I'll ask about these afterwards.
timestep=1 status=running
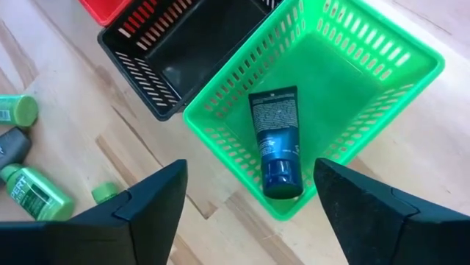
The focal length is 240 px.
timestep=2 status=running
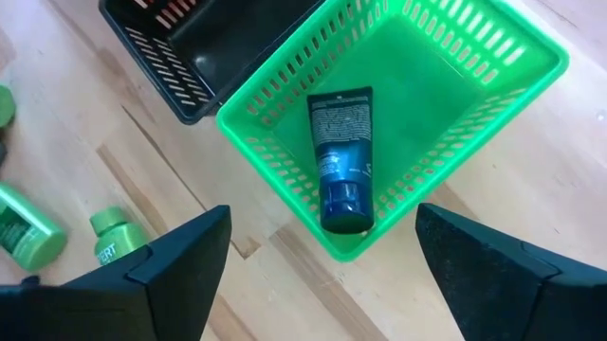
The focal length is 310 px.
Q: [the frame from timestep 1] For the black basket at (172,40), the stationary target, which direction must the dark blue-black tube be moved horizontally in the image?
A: left
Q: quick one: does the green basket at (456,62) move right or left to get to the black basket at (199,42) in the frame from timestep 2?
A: left
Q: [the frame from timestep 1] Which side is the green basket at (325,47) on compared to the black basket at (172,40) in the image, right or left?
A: right
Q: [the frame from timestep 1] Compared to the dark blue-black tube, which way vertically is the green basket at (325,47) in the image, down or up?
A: up
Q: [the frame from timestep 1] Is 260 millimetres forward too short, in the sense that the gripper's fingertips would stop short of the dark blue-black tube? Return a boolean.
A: false
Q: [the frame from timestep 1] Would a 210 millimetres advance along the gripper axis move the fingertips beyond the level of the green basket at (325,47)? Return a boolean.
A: true
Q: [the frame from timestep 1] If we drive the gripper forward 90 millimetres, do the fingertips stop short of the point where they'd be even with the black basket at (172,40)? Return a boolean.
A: true
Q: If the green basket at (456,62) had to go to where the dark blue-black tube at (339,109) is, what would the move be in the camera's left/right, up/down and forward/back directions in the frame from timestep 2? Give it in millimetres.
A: 77 left, then 31 down, then 0 back
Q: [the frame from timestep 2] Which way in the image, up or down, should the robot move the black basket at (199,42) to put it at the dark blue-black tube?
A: down
